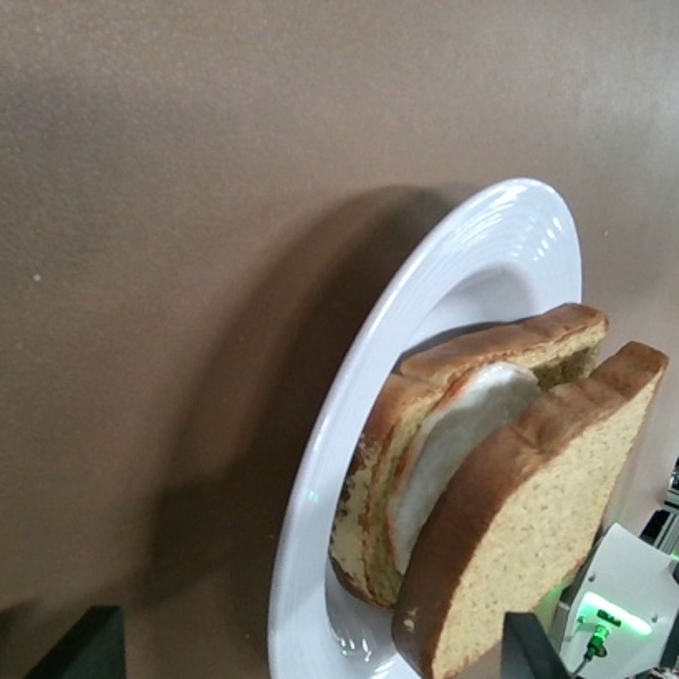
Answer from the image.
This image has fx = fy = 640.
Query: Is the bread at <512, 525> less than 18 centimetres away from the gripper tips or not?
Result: yes
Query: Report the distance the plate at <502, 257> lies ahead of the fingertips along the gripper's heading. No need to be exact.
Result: 7 centimetres
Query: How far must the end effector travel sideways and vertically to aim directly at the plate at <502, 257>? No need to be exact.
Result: 6 centimetres right, 11 centimetres up
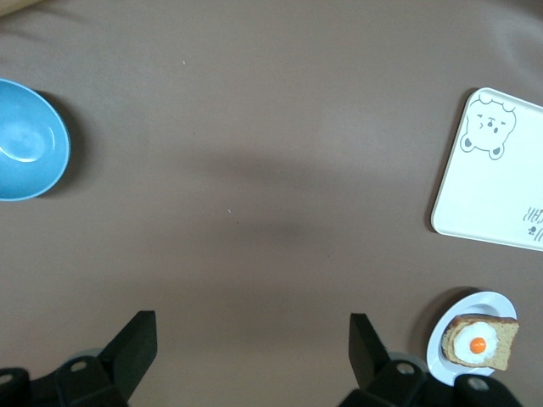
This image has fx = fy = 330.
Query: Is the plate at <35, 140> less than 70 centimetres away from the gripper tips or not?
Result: yes
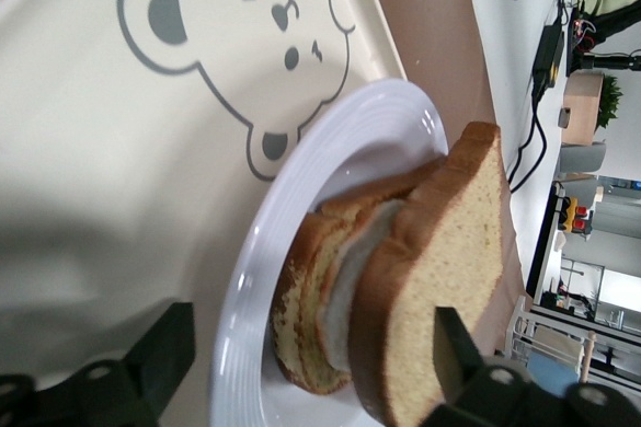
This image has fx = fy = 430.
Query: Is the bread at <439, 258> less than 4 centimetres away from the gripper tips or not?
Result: no
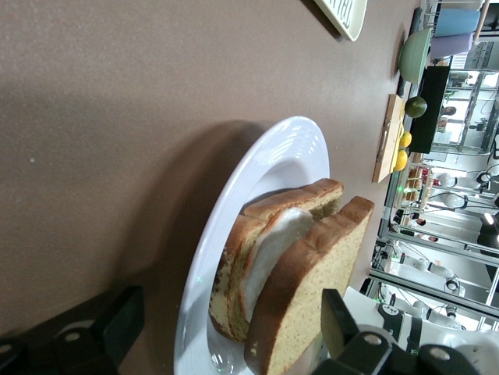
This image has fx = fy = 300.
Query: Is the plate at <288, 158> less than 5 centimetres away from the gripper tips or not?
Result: no
